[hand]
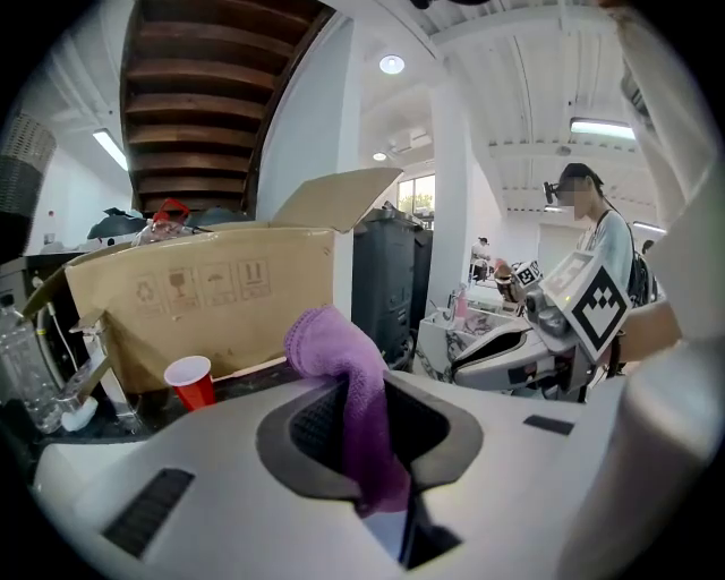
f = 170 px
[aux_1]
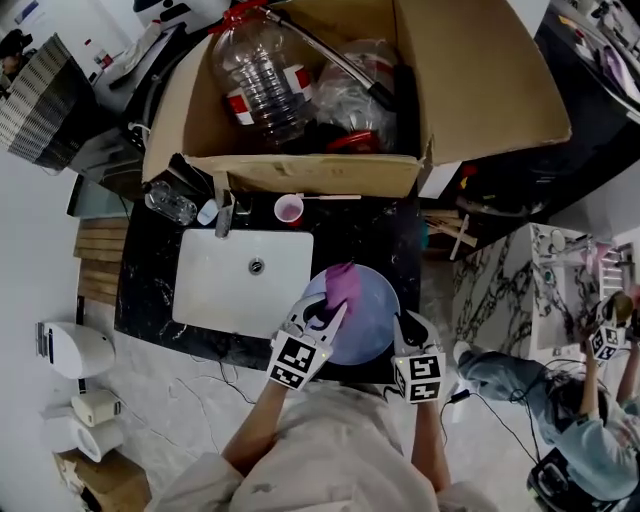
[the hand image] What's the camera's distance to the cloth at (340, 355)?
About 87 millimetres from the camera.
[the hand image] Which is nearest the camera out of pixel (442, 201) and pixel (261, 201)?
Should be pixel (442, 201).
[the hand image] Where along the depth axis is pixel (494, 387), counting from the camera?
The camera is 135 millimetres from pixel (494, 387).
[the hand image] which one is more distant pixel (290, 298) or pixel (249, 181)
Pixel (249, 181), I'd say.
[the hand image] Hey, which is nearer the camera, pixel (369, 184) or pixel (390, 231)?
That's pixel (369, 184).
